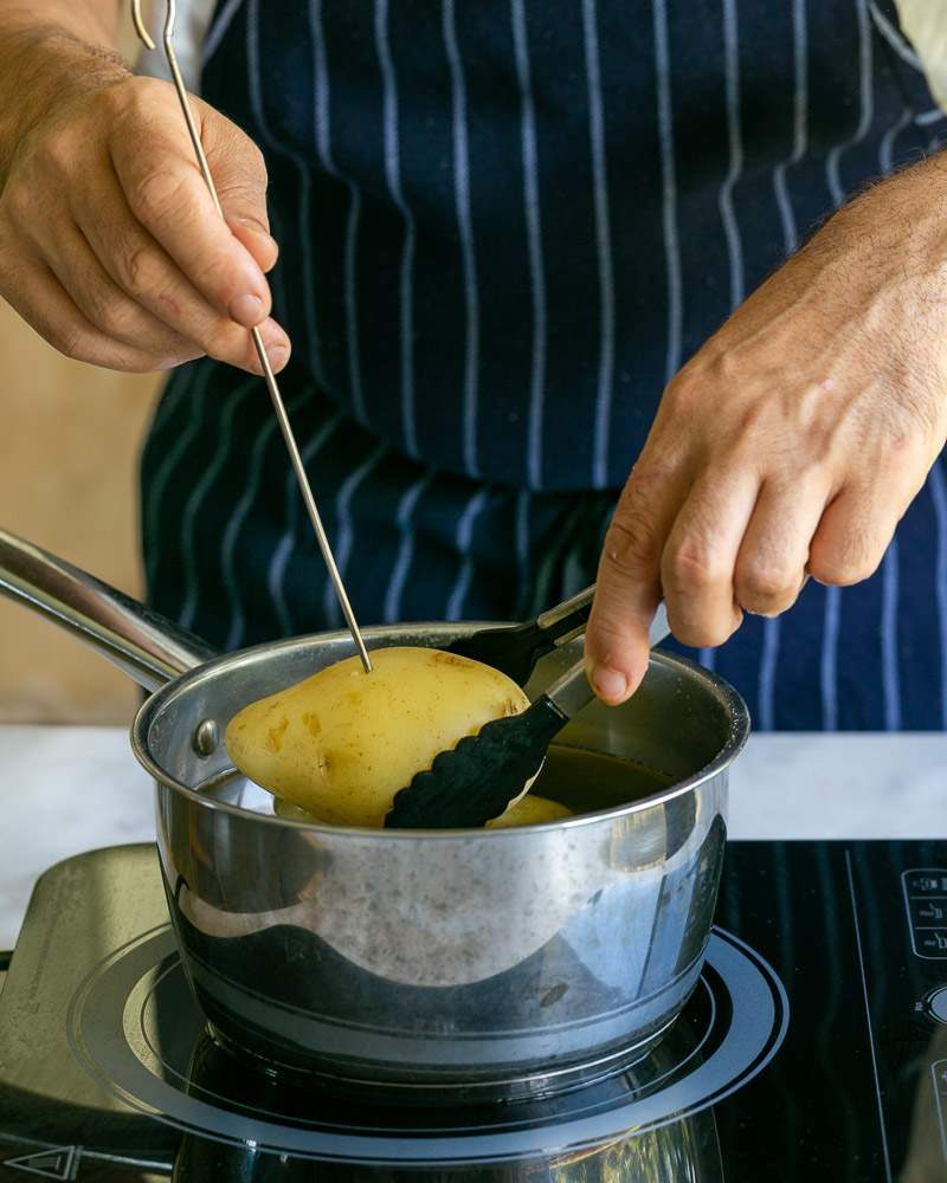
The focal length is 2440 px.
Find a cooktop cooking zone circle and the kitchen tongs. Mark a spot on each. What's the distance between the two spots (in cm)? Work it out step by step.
Cooktop cooking zone circle: at (216, 1103), depth ≈ 71.9 cm
Kitchen tongs: at (496, 755), depth ≈ 72.8 cm
Offset in the image plane ≈ 13.2 cm
Depth offset = 72.8 − 71.9 = 0.9 cm
Total distance = √(offset in the image plane² + depth offset²) = √(13.2² + 0.9²) = 13.2 cm
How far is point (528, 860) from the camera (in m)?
0.663
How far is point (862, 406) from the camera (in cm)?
75.1
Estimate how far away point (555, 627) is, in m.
0.785
